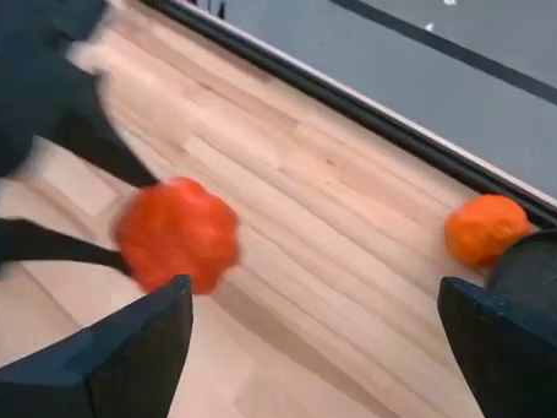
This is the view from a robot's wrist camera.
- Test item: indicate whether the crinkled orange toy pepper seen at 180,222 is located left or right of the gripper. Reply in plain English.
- The crinkled orange toy pepper seen at 180,222? left.
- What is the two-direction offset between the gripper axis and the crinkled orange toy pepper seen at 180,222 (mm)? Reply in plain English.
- Go 70 mm to the left and 23 mm down.
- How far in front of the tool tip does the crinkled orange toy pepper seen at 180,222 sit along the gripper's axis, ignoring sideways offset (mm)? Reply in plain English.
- That'd be 115 mm.
